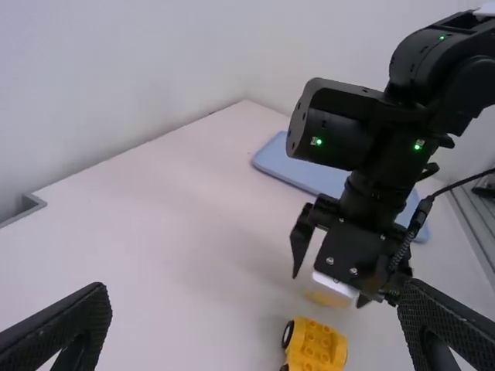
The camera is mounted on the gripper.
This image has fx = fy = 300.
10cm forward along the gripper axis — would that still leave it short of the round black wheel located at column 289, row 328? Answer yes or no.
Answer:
Yes
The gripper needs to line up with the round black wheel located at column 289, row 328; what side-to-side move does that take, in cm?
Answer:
Maybe 3.6cm right.
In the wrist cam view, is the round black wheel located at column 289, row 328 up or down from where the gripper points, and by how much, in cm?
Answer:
19.4cm down in the tool frame.
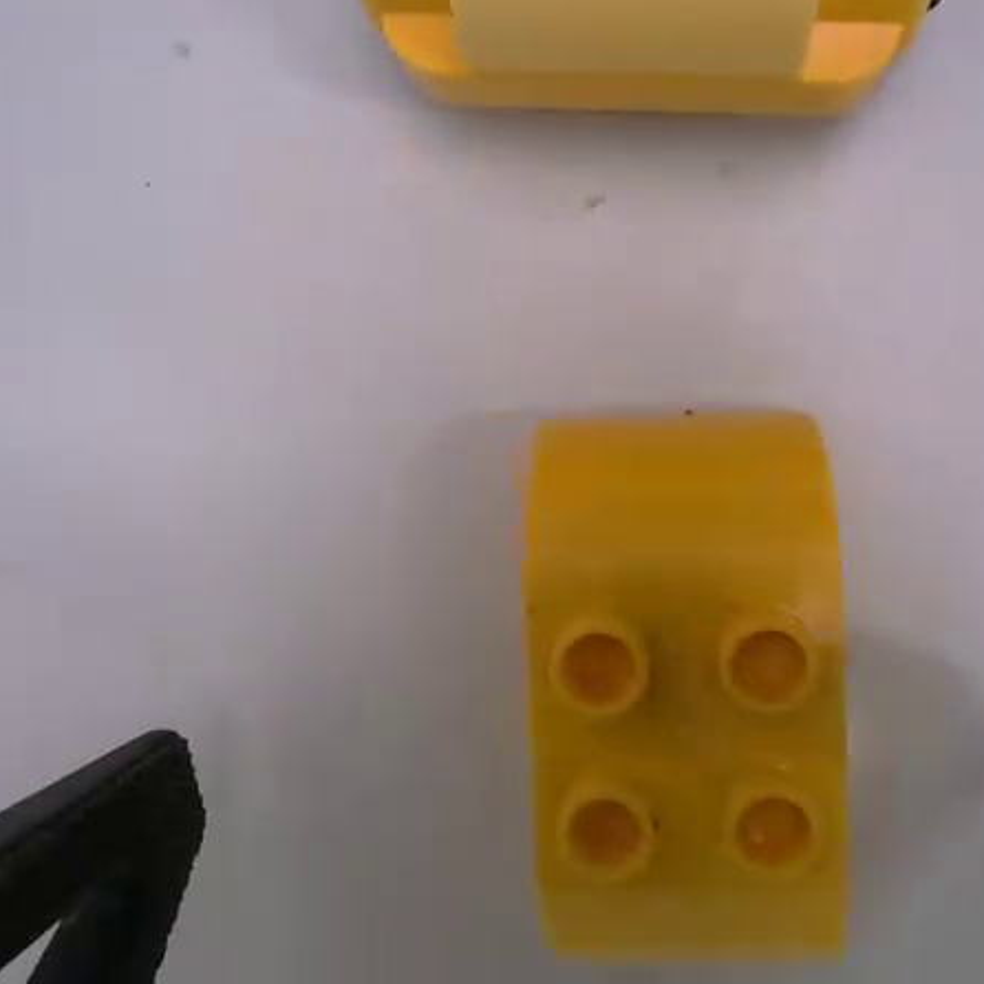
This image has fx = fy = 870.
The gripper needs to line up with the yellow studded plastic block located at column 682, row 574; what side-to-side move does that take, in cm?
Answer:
Maybe 0.6cm right.
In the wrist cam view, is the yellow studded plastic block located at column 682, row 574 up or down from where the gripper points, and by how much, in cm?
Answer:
2.6cm up in the tool frame.
